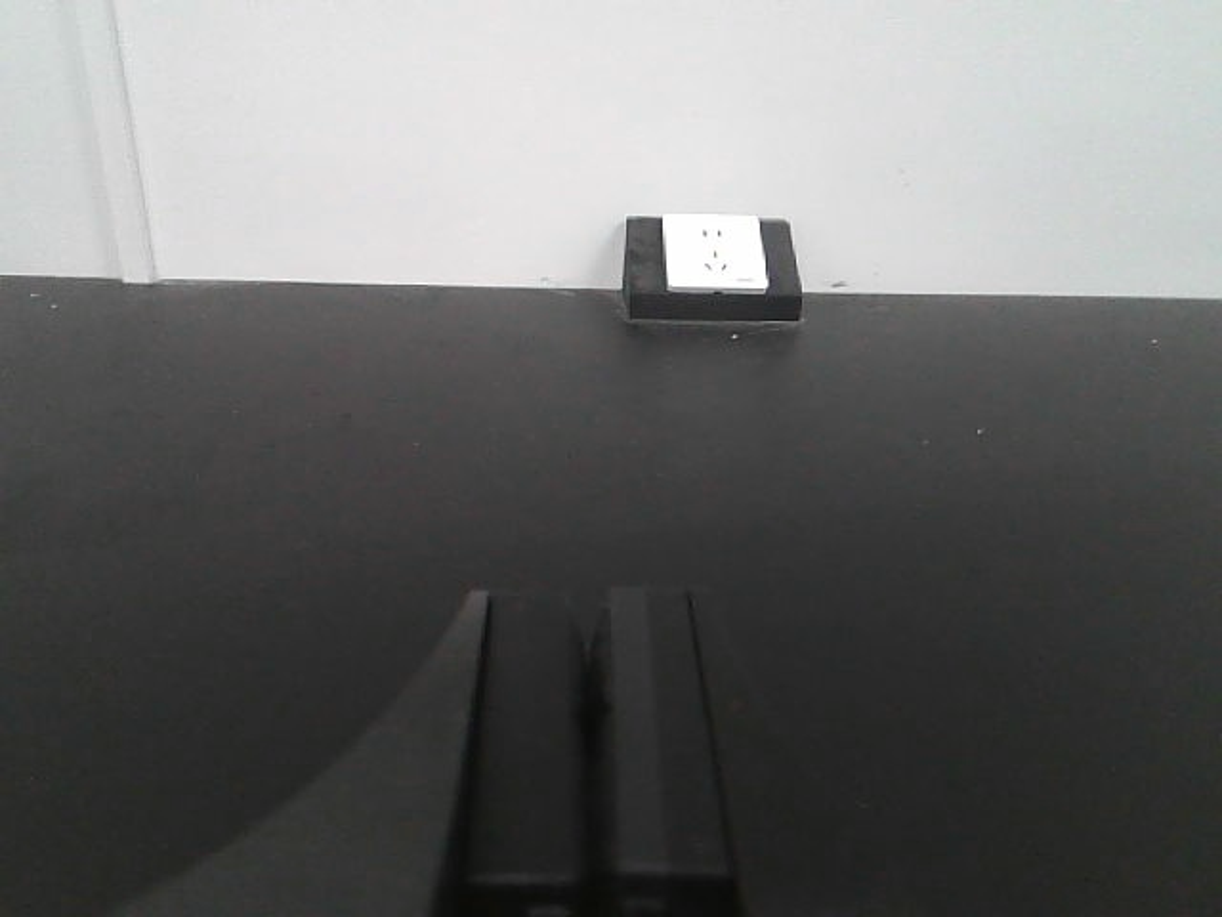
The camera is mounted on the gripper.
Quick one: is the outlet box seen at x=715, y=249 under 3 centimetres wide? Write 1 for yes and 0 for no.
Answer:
0
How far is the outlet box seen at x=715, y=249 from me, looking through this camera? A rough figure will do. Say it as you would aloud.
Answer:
eighty centimetres
